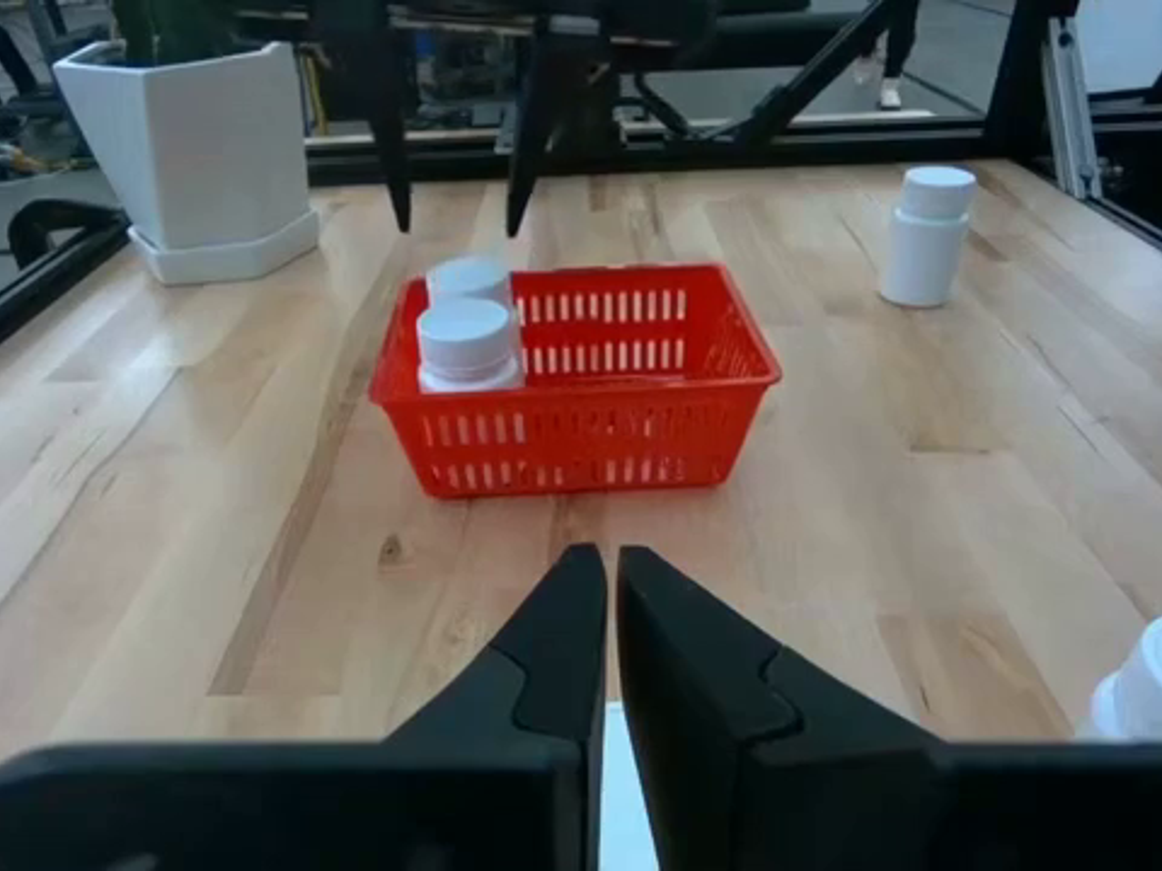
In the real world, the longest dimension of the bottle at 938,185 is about 7.7 centimeters.
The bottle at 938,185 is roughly 3.9 centimeters across.
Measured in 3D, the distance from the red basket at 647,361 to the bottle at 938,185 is 19.2 centimeters.
